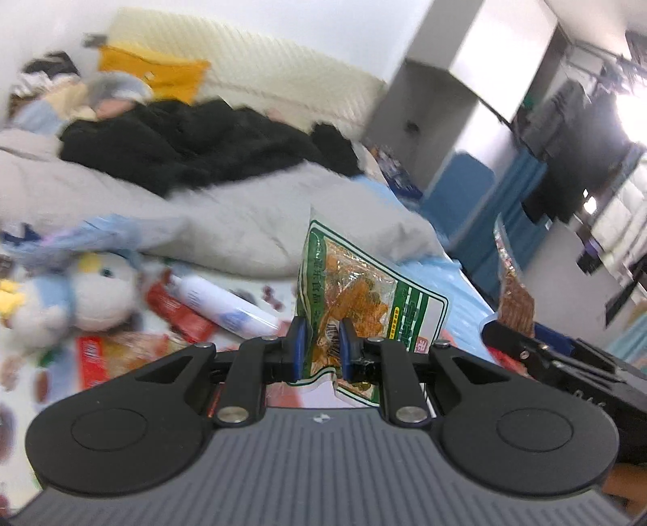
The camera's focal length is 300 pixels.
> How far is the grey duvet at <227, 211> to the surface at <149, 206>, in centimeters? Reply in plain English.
I'd say 17.8cm.
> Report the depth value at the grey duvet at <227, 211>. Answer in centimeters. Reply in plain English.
It's 64.9cm away.
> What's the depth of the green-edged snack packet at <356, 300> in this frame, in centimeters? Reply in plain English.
Roughly 16.0cm.
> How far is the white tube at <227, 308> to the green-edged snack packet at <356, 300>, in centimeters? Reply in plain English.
Around 36.9cm, point to point.
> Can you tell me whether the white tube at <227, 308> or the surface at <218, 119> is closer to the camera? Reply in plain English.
Pretty sure it's the white tube at <227, 308>.
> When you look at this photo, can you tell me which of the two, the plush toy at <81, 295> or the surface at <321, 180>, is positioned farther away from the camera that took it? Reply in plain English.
The surface at <321, 180> is deeper.
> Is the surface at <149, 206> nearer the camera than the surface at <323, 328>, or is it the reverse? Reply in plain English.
The surface at <323, 328> is the nearer one.
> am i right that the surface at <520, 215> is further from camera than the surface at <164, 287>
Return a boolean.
true
